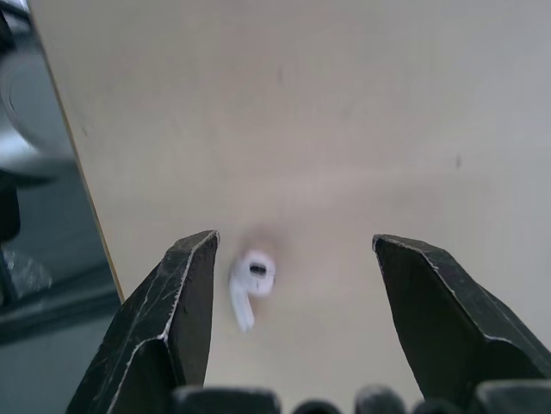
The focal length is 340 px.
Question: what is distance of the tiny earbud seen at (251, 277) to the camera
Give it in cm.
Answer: 12 centimeters

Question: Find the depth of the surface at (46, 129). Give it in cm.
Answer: 22 centimeters

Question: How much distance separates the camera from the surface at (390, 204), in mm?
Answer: 119 millimeters

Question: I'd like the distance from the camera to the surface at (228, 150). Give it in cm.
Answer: 12 centimeters

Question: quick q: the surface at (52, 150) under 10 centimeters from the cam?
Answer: No

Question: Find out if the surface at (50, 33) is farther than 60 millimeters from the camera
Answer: Yes

